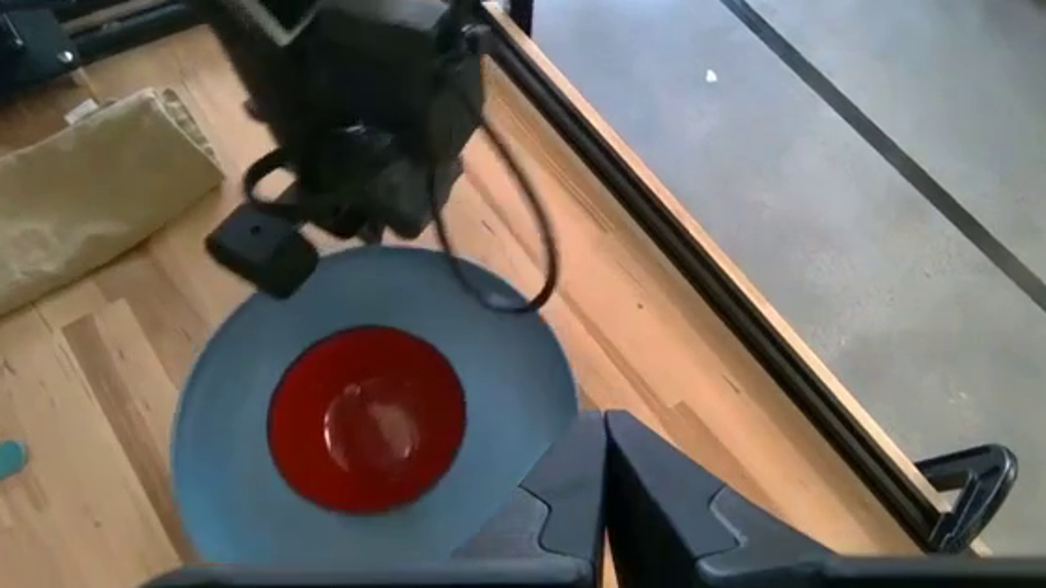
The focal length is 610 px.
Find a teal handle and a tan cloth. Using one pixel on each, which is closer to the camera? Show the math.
Teal handle: pixel (2, 462), depth: about 39.4 cm
Tan cloth: pixel (47, 210), depth: about 46.0 cm
Comparison: 39.4 < 46.0
Closer: teal handle
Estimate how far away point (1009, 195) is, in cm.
185.4
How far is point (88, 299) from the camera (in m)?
0.449
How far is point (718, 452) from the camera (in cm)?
45.9
